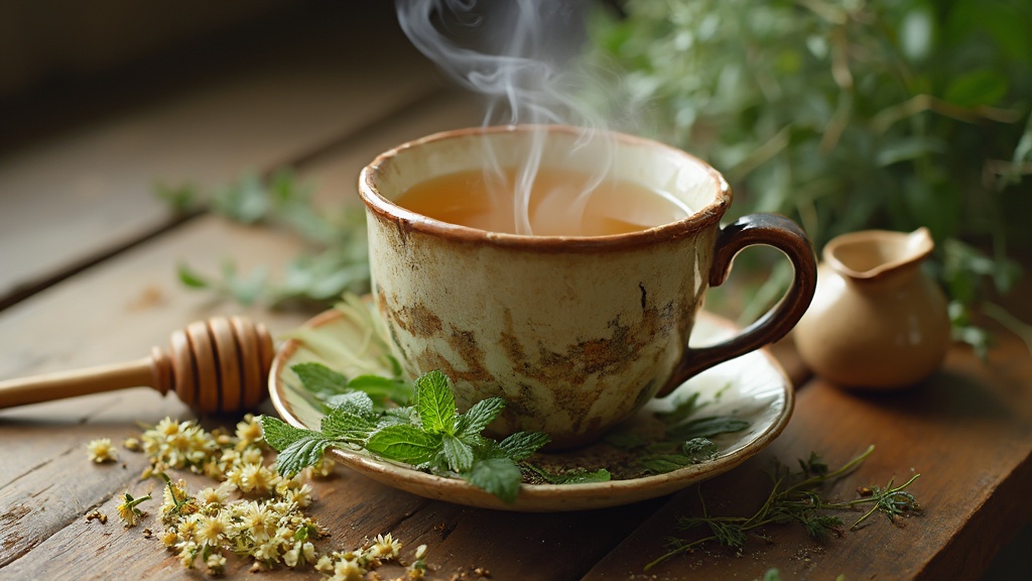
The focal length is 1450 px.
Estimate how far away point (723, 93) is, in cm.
60.2
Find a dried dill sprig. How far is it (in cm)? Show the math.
Location: (798, 505)
Opposite edges: (645, 566), (919, 474)
Size in pixels = sqrt((919 - 645)**2 + (566 - 474)**2) = 289 px
Physical size ~ 8.0 cm
Depth = focal length * physical size / size in pixels = 1450 * 8.0 / 289 = 40.1 cm
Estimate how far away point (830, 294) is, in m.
0.468
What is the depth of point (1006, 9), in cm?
51.4
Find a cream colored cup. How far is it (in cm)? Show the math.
Location: (562, 287)
Opposite edges: (374, 272), (810, 297)
Size in pixels = sqrt((810 - 374)**2 + (297 - 272)**2) = 437 px
Physical size ~ 11.7 cm
Depth = focal length * physical size / size in pixels = 1450 * 11.7 / 437 = 38.8 cm
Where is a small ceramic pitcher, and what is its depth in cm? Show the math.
Location: (875, 313)
Opposite edges: (857, 386), (894, 232)
Size in pixels = sqrt((894 - 857)**2 + (386 - 232)**2) = 158 px
Physical size ~ 5.1 cm
Depth = focal length * physical size / size in pixels = 1450 * 5.1 / 158 = 46.8 cm
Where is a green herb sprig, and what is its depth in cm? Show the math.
Location: (404, 429)
Opposite edges: (262, 417), (545, 444)
Size in pixels = sqrt((545 - 262)**2 + (444 - 417)**2) = 284 px
Physical size ~ 7.5 cm
Depth = focal length * physical size / size in pixels = 1450 * 7.5 / 284 = 38.3 cm
